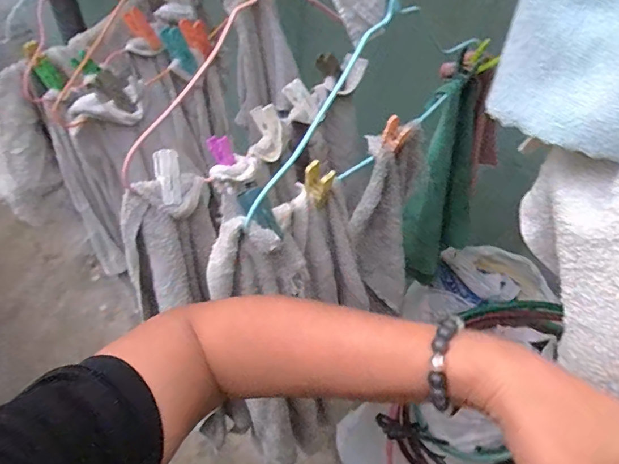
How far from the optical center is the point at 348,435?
4.353 ft

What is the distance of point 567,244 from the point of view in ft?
0.939

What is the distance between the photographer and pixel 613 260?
26.0 cm

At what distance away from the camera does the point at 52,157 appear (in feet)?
2.259

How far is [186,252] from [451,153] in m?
0.408

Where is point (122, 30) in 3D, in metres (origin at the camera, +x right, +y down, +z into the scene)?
(-0.306, -0.329, 0.708)

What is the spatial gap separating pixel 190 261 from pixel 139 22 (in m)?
0.464

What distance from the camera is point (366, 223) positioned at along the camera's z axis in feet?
1.899

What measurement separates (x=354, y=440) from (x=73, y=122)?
116.4 cm

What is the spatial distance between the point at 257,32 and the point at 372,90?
221 millimetres

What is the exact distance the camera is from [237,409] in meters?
0.863

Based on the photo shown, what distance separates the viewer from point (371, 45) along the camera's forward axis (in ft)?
2.035

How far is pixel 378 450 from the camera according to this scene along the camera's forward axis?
1.244 m

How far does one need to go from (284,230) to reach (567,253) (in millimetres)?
252

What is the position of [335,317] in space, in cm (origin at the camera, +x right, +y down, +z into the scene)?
(1.8, 5.8, 29.4)

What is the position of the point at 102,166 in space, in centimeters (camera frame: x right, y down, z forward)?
(-29.6, -9.4, 61.9)

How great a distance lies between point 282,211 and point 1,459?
29.3 cm

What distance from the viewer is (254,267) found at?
17.59 inches

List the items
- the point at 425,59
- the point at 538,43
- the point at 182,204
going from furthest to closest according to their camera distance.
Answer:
the point at 425,59 > the point at 182,204 > the point at 538,43

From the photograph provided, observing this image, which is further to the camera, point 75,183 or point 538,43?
point 75,183

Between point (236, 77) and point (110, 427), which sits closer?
point (110, 427)

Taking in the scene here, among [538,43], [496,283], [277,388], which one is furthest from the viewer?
[496,283]

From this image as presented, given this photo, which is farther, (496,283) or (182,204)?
(496,283)
